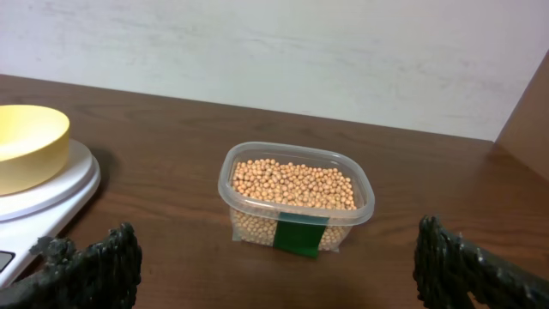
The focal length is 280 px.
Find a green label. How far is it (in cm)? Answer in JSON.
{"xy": [298, 236], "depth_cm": 27.8}
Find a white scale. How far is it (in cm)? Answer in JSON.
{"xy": [39, 209], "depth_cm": 26.6}
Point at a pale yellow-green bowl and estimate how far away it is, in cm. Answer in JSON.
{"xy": [35, 125], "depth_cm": 31.3}
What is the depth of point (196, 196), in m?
0.352
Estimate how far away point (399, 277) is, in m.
0.284
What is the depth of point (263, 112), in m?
0.606
